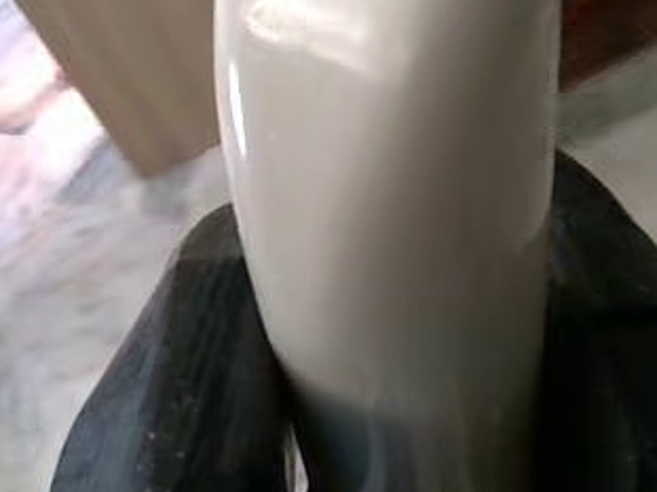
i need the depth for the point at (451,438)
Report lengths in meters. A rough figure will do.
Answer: 0.07 meters
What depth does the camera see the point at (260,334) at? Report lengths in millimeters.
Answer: 66 millimeters
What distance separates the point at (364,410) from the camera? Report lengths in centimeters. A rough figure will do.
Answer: 6 centimeters
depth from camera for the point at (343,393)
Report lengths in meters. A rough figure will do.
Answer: 0.06 meters
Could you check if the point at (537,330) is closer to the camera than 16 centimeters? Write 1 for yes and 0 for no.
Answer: 1
